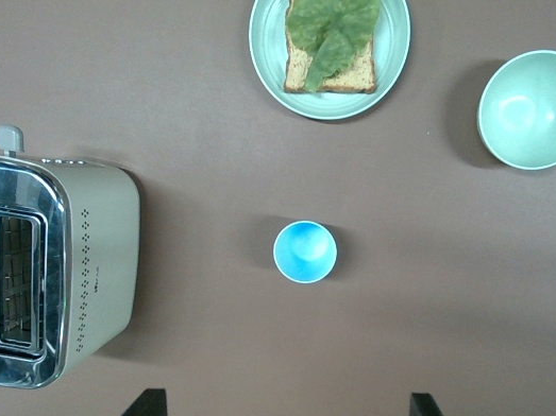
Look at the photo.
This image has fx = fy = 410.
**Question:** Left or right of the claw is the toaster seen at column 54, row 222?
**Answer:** Easy: left.

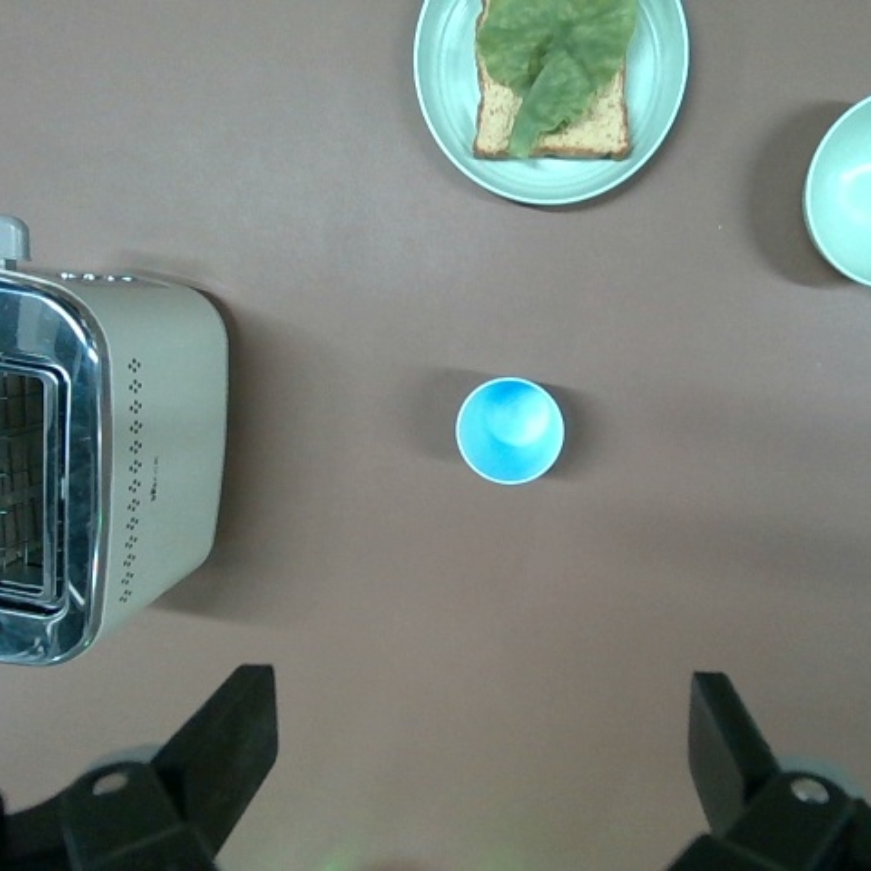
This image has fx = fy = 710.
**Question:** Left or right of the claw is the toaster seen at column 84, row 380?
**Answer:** Easy: left.

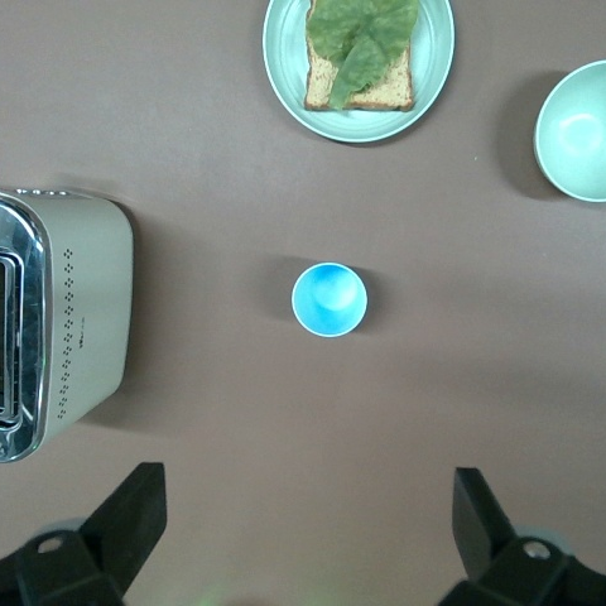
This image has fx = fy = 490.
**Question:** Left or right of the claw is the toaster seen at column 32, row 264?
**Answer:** Easy: left.

